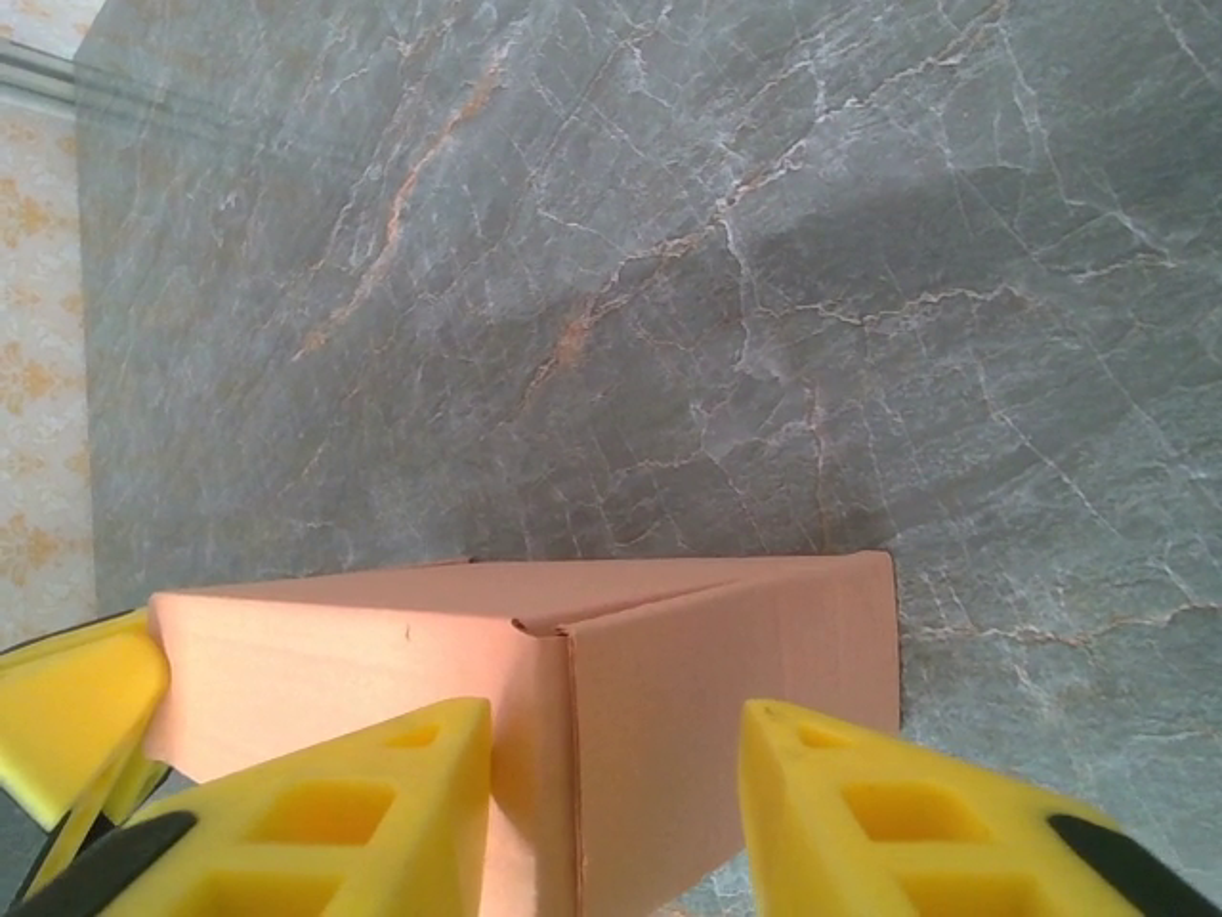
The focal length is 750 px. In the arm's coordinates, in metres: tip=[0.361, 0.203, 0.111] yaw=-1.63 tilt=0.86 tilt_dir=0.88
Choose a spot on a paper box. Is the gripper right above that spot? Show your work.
Paper box: at (617, 669)
Where the gripper would land: (631, 729)
Gap right in the image: about -0.002 m
Gap up in the image: about 0.007 m
Image right, in the arm's axes = (cos(yaw), sin(yaw)) = (cos(-1.63), sin(-1.63)) = (-0.059, -0.998)
Image up, in the arm's axes = (-sin(yaw), cos(yaw)) = (0.998, -0.059)
Move = gap right * image right + gap up * image up = -0.002 * (-0.059, -0.998) + 0.007 * (0.998, -0.059) = (0.007, 0.002) m
Goal = tip + move = (0.361, 0.203) + (0.007, 0.002) = (0.368, 0.205) m
Distance to move = sqrt(0.007^2 + 0.002^2) = 0.007 m
Lined up (within 0.02 m)? 0.007 < 0.02, so yes
